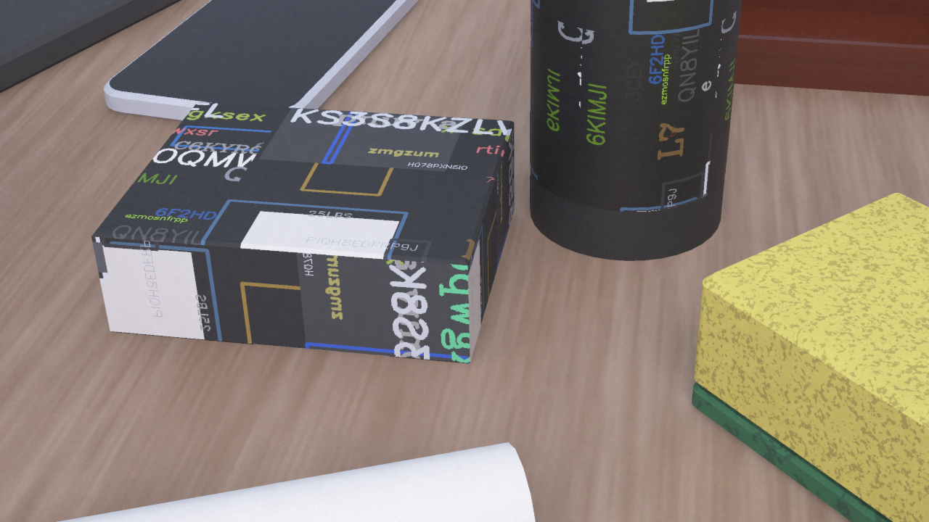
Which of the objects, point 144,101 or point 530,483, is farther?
point 144,101

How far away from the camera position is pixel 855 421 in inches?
10.06

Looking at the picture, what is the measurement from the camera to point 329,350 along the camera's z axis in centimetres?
31.9

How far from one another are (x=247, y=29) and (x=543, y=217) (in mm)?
161

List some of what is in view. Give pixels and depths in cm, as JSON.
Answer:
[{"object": "box", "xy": [313, 231], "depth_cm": 31.1}]

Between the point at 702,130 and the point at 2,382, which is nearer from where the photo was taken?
the point at 2,382

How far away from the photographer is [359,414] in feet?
0.98

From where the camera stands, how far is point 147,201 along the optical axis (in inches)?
12.79

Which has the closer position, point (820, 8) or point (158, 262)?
point (158, 262)

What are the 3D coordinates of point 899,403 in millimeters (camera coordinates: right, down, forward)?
(80, 26, 245)

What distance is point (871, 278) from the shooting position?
0.28 meters

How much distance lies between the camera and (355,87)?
44.5 centimetres

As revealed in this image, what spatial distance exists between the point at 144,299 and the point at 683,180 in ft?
0.45

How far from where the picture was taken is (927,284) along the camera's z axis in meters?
0.28

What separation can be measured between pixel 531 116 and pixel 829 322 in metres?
0.12

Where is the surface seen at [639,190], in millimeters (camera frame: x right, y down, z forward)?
(44, -18, 340)

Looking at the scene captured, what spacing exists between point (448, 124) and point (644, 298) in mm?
71

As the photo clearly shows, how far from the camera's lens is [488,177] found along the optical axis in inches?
13.04
